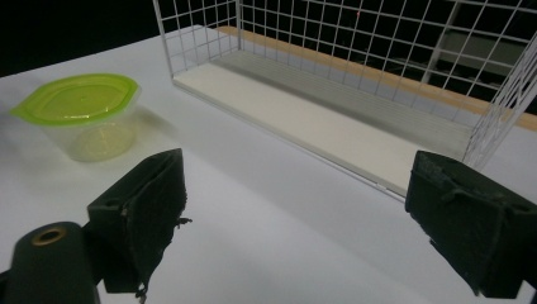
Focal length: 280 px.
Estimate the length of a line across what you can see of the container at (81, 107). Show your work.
True size ~ 9.2 cm
Edge pixels: (75, 76), (75, 160)
Apparent size = 160 - 76 = 84 px
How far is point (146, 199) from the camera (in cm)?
7.2
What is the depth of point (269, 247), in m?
0.229
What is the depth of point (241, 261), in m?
0.220
